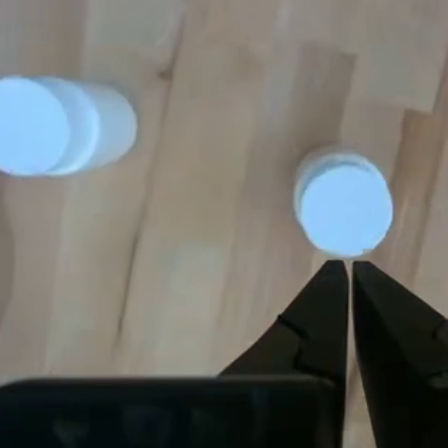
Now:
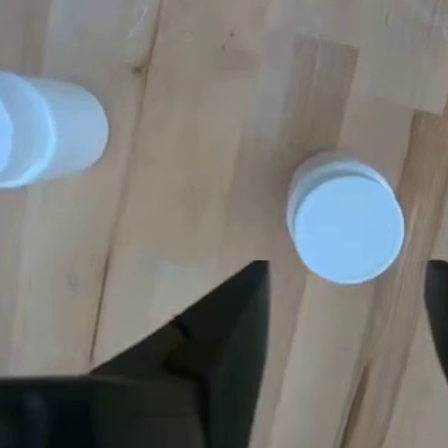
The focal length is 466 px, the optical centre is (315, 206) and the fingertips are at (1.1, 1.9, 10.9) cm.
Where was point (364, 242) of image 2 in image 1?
[360, 224]
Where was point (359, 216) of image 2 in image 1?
[355, 199]
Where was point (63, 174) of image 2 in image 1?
[99, 164]
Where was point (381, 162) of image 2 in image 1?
[376, 155]
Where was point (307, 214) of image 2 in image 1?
[311, 198]
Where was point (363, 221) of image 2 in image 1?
[359, 203]
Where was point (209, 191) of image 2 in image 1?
[225, 179]
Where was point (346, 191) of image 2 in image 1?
[344, 179]
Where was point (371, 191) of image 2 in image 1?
[366, 180]
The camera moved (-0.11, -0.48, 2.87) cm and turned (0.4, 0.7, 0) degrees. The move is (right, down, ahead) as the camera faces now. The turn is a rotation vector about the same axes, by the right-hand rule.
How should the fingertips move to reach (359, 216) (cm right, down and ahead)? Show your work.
Same point in image 1: (355, 199)
Lens distortion: small
Without the rotation = (355, 199) rotated by (-0.4, -0.7, 0) degrees = (349, 202)
Parallax in y = 202 − 216 = -14 px
Pixels from centre = 202 − 206 = -4 px
Depth = (focal length × move down − pixels from centre × move ahead) ÷ parallax = (466 × (-0.48) − (-4) × 2.87) ÷ (-14) = (-223.68 − (-11.48)) ÷ (-14) = -212.2 ÷ (-14) = 15.2 cm
Right of the camera = (x − centre x) × depth ÷ focal length = (359 − 315) × 15.2 ÷ 466 = 1.4 cm
Down from the camera = (y − centre y) × depth ÷ focal length = (216 − 206) × 15.2 ÷ 466 = 0.3 cm
From the fingertips = (right, down, depth) − fingertips = (1.4, 0.3, 15.2) − (1.1, 1.9, 10.9) = (0.3, -1.6, 4.3) cm
Between the fingers? no
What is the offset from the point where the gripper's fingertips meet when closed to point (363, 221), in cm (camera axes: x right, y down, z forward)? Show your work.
Same point in image 1: (359, 203)
Lens distortion: small
Without the rotation = (359, 203) rotated by (-0.4, -0.7, 0) degrees = (353, 206)
Parallax in y = 206 − 221 = -15 px
Pixels from centre = 206 − 206 = 0 px
Depth = (focal length × move down − pixels from centre × move ahead) ÷ parallax = (466 × (-0.48) − 0 × 2.87) ÷ (-15) = (-223.68 − 0) ÷ (-15) = -223.68 ÷ (-15) = 14.9 cm
Right of the camera = (x − centre x) × depth ÷ focal length = (363 − 315) × 14.9 ÷ 466 = 1.5 cm
Down from the camera = (y − centre y) × depth ÷ focal length = (221 − 206) × 14.9 ÷ 466 = 0.5 cm
From the fingertips = (right, down, depth) − fingertips = (1.5, 0.5, 14.9) − (1.1, 1.9, 10.9) = (0.4, -1.4, 4.0) cm
Between the fingers? no
